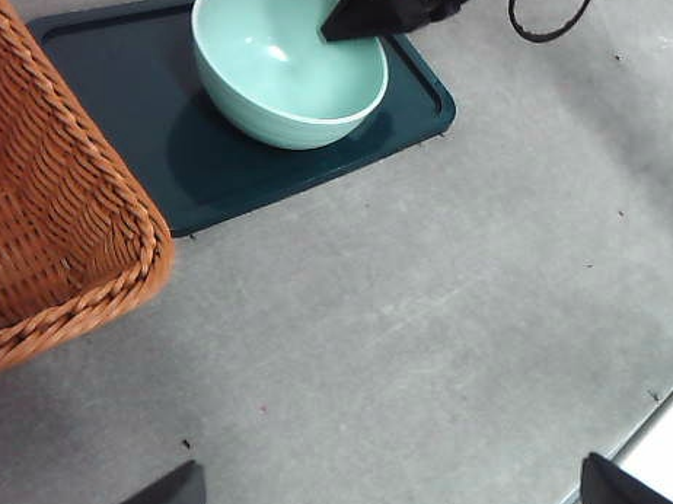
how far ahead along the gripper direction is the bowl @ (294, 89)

37.7cm

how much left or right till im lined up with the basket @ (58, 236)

17.1cm to the left

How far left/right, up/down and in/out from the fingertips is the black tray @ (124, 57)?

17.1cm to the left, 7.8cm up and 34.3cm forward

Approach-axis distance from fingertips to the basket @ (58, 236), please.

22.4cm

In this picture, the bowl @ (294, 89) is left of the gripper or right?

left

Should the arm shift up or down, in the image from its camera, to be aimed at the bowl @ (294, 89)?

up

